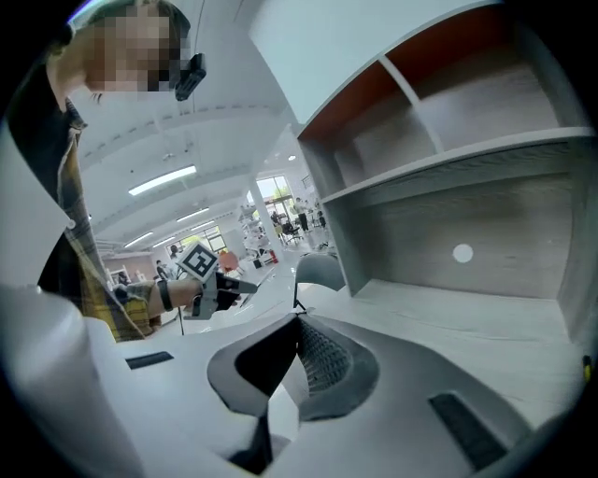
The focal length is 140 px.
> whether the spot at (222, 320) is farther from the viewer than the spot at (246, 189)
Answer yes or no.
no
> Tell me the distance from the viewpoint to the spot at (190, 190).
2.76 m
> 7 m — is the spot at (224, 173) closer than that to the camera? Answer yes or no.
yes
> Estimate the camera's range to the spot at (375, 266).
0.47 m
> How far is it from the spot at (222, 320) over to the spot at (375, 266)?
2.40 m
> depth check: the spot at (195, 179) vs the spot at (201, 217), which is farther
the spot at (201, 217)
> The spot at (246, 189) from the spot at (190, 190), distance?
1.64 m
